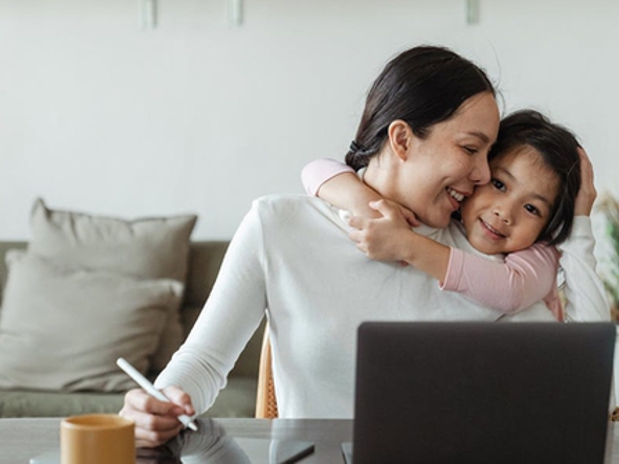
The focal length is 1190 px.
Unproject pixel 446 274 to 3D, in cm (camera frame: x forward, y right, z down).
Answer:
(165, 19, 6)

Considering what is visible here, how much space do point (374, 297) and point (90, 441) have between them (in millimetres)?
615

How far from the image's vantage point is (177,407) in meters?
1.41

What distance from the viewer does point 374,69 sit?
11.8ft

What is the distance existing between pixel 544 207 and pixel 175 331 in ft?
5.83

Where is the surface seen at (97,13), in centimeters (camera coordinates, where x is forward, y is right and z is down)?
(367, -65, -67)

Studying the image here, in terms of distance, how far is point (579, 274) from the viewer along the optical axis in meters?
1.71

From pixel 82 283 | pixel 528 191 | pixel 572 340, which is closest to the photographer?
pixel 572 340

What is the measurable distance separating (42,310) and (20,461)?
1.94 metres

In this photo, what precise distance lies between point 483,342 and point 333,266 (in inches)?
24.2

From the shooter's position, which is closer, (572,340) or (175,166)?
(572,340)

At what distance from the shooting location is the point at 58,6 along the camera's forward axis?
3.68 metres

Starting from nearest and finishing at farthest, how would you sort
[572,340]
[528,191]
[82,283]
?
[572,340] → [528,191] → [82,283]

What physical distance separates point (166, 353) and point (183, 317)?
15 cm

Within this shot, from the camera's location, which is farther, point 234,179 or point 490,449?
point 234,179

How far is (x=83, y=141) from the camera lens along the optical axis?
371 centimetres

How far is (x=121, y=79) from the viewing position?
12.1 feet

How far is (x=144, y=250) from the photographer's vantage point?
3325 mm

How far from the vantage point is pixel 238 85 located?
3.65m

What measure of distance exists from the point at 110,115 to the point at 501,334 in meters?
2.74

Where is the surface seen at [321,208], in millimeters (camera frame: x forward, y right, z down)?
(1755, 18, -35)

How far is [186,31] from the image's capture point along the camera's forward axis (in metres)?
3.65

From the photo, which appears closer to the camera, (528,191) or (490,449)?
(490,449)
